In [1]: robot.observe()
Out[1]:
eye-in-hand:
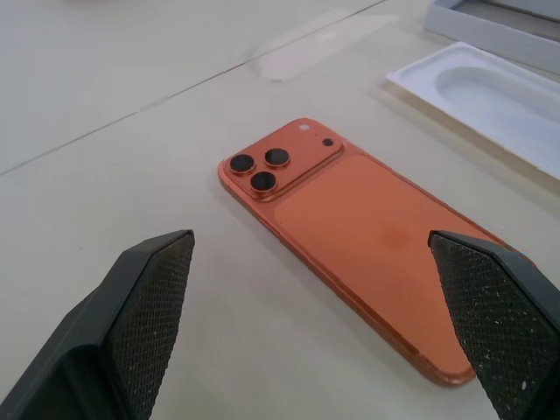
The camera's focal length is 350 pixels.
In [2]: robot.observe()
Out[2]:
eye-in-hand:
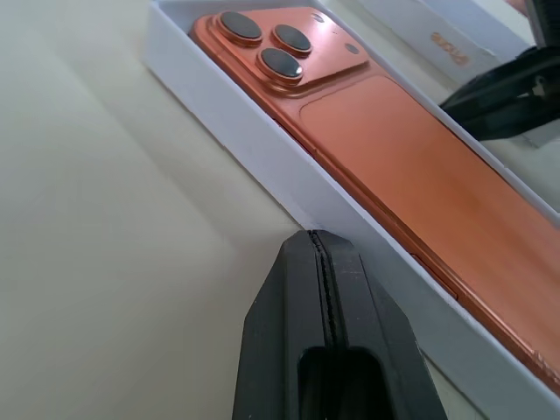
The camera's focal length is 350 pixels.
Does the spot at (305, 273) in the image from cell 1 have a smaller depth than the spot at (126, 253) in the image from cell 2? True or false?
false
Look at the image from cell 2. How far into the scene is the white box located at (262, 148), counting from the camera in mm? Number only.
99
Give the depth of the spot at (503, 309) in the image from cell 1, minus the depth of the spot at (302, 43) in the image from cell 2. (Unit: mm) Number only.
-54
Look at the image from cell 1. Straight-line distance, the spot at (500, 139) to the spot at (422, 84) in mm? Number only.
70
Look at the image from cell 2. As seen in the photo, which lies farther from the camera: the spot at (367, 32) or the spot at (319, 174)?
spot at (367, 32)
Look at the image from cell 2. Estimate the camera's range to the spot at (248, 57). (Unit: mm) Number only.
106
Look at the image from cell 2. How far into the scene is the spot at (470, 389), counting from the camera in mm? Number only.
91
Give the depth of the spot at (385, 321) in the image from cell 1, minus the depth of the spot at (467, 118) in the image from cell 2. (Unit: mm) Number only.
-29
